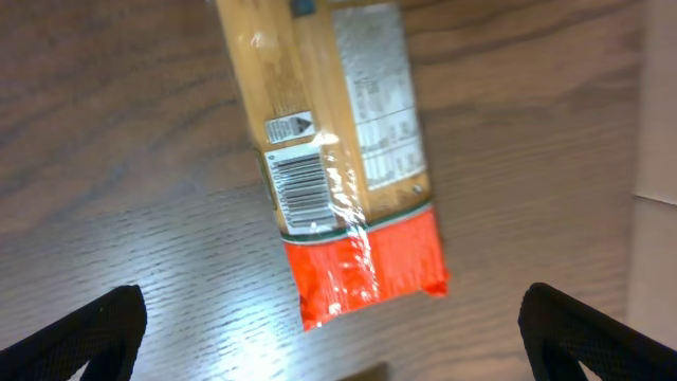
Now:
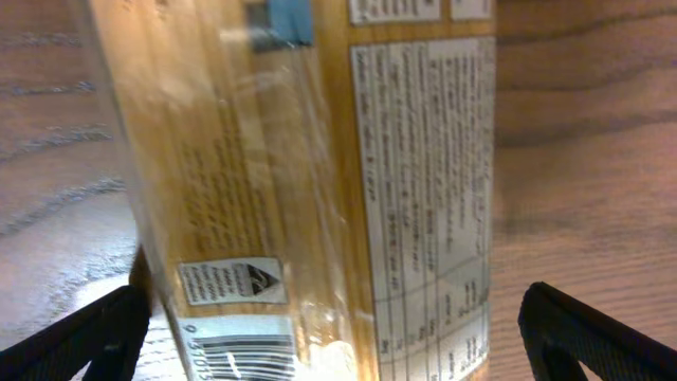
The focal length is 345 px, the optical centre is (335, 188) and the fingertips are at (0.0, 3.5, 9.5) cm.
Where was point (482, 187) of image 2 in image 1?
[402, 73]
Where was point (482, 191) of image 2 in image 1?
[402, 74]
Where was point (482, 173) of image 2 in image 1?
[400, 65]
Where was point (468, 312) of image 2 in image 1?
[405, 139]
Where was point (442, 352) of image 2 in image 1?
[394, 158]
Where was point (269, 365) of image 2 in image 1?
[309, 172]
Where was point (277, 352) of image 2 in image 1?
[313, 163]
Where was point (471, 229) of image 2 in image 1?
[398, 93]
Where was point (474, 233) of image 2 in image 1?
[400, 95]
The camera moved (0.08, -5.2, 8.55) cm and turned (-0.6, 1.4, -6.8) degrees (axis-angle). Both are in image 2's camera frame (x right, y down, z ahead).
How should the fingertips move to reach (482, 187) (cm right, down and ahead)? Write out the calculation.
Same point in image 1: (402, 73)
Lens distortion: small
With the camera's turn undone = (402, 73) rotated by (0.6, -1.4, 6.8) degrees = (407, 78)
Shift in y = 78 − 187 = -109 px
Pixels from centre = 78 − 188 = -110 px
Depth = (focal length × move down − pixels from centre × move ahead) / shift = (345 × (-5.2) − (-110) × 8.55) / (-109) = (-1794 − (-940.5)) / (-109) = -853.5 / (-109) = 7.8 cm
Right of the camera = (x − centre x) × depth / focal length = (482 − 335) × 7.8 / 345 = 3.3 cm
Down from the camera = (y − centre y) × depth / focal length = (187 − 188) × 7.8 / 345 = 0.0 cm
Offset = (right, down, depth) − fingertips = (3.3, 0.0, 7.8) − (0.0, 3.5, 9.5) = (3.3, -3.5, -1.7) cm
Between the fingers? no
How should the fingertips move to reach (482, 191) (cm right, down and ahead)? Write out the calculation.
Same point in image 1: (402, 74)
Lens distortion: small
With the camera's turn undone = (402, 74) rotated by (0.6, -1.4, 6.8) degrees = (407, 79)
Shift in y = 79 − 191 = -112 px
Pixels from centre = 79 − 188 = -109 px
Depth = (focal length × move down − pixels from centre × move ahead) / shift = (345 × (-5.2) − (-109) × 8.55) / (-112) = (-1794 − (-931.95)) / (-112) = -862.05 / (-112) = 7.7 cm
Right of the camera = (x − centre x) × depth / focal length = (482 − 335) × 7.7 / 345 = 3.3 cm
Down from the camera = (y − centre y) × depth / focal length = (191 − 188) × 7.7 / 345 = 0.1 cm
Offset = (right, down, depth) − fingertips = (3.3, 0.1, 7.7) − (0.0, 3.5, 9.5) = (3.3, -3.4, -1.8) cm
Between the fingers? no
